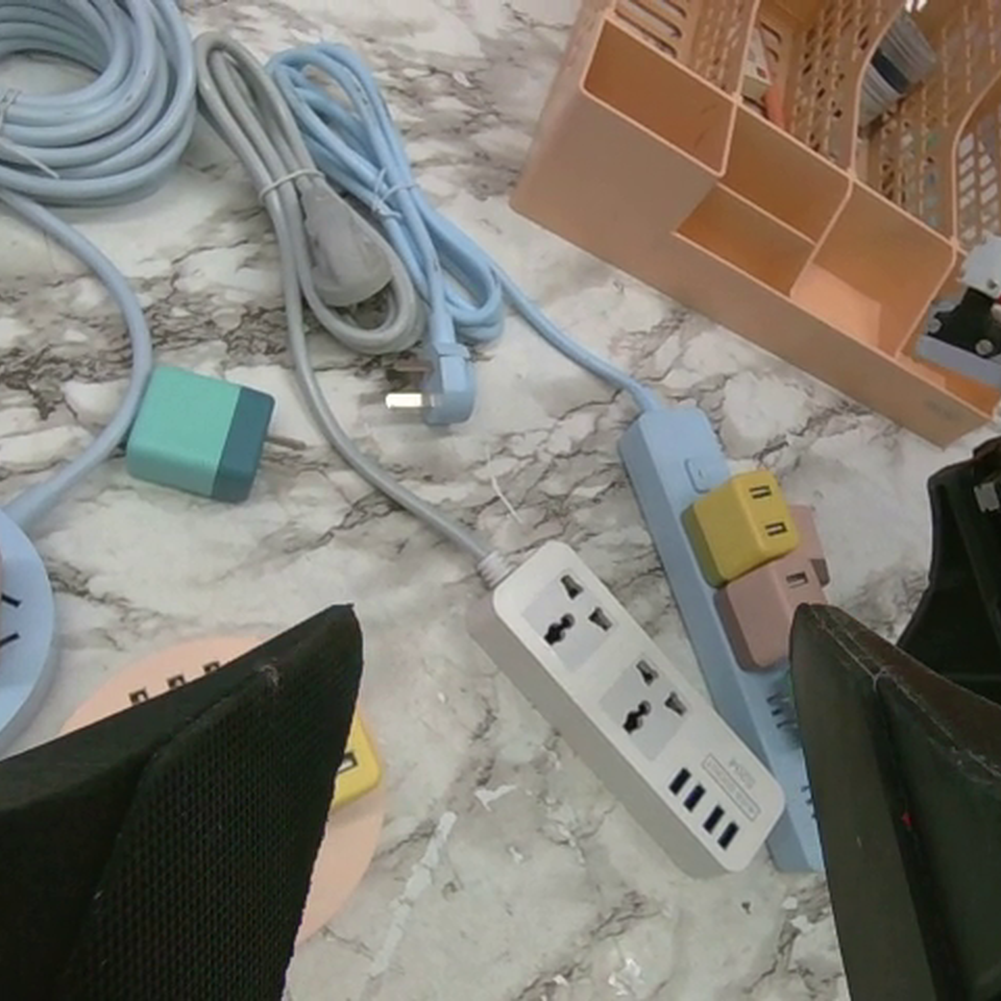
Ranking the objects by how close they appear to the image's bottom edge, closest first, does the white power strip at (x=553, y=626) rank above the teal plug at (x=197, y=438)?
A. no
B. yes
B.
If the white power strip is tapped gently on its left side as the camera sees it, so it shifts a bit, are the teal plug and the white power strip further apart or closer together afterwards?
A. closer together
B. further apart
B.
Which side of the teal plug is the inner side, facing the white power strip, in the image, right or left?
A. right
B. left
A.
